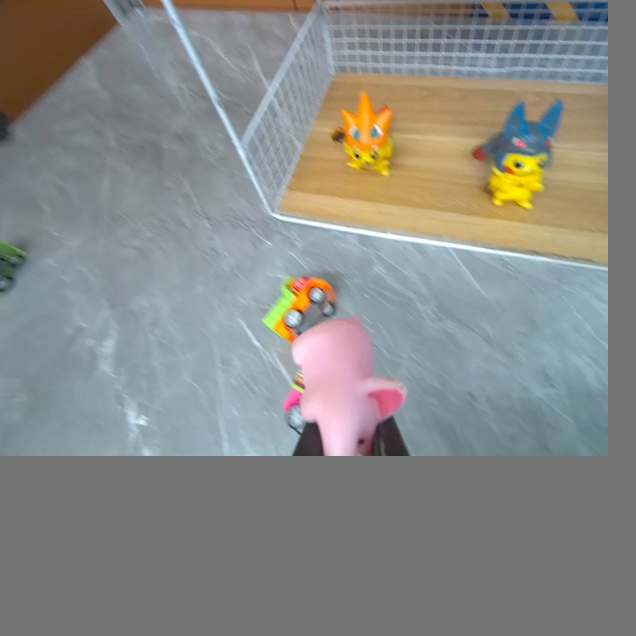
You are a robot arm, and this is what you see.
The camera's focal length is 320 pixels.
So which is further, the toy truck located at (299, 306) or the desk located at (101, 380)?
the desk
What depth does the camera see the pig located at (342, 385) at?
8.4 cm
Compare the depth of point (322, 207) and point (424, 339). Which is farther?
point (322, 207)
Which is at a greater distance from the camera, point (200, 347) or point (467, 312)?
point (200, 347)
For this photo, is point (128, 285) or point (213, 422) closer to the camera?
point (213, 422)
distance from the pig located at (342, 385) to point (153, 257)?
28.0 cm
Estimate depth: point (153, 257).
32.3 cm
